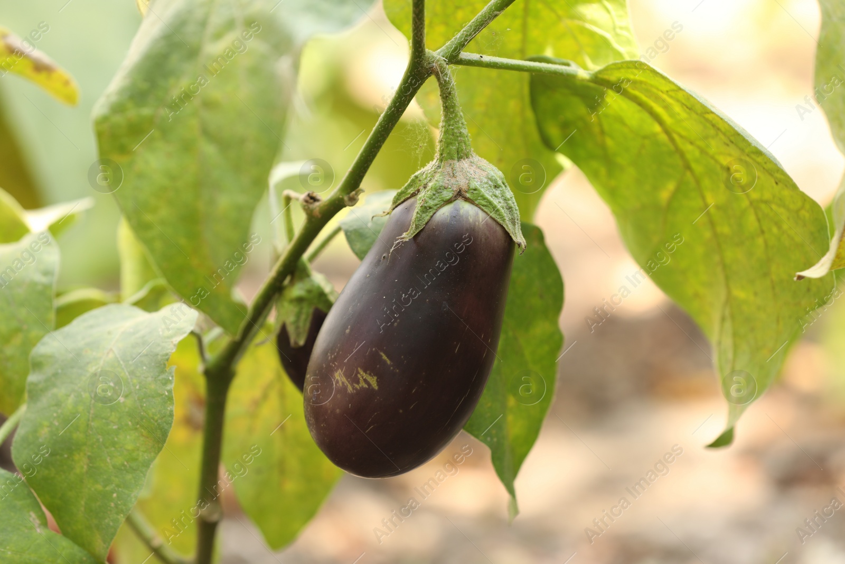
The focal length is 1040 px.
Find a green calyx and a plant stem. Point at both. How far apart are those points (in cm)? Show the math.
Green calyx: at (458, 172), depth ≈ 36.3 cm
Plant stem: at (519, 65), depth ≈ 36.7 cm
Difference in the image plane ≈ 4.4 cm
Depth difference = 36.7 − 36.3 = 0.4 cm
Straight-line distance = √(difference in the image plane² + depth difference²) = √(4.4² + 0.4²) = 4.4 cm
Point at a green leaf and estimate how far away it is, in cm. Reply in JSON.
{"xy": [694, 211], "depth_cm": 42.9}
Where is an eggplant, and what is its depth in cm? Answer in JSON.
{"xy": [410, 340], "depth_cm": 34.3}
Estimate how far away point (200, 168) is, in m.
0.36
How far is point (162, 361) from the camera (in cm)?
37.3
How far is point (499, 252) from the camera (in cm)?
35.9
